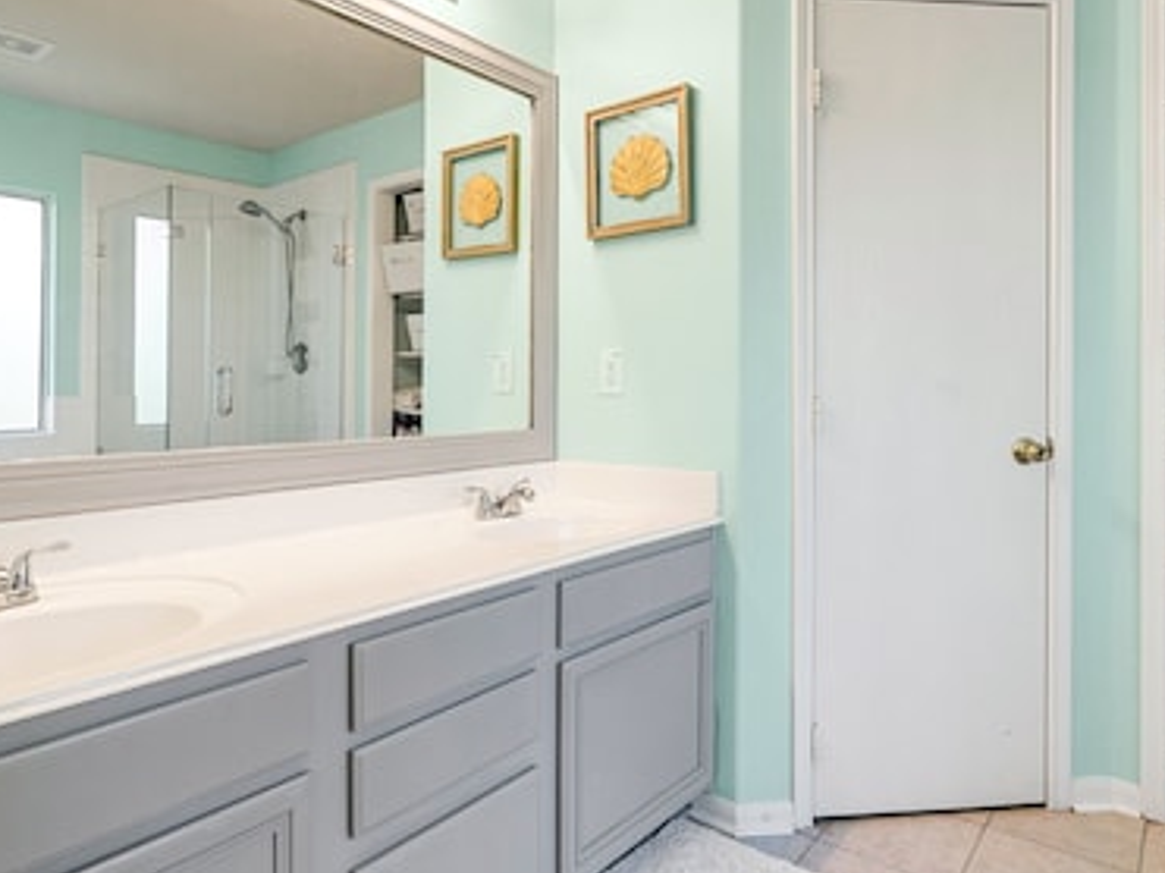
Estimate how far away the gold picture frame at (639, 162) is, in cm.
211.3
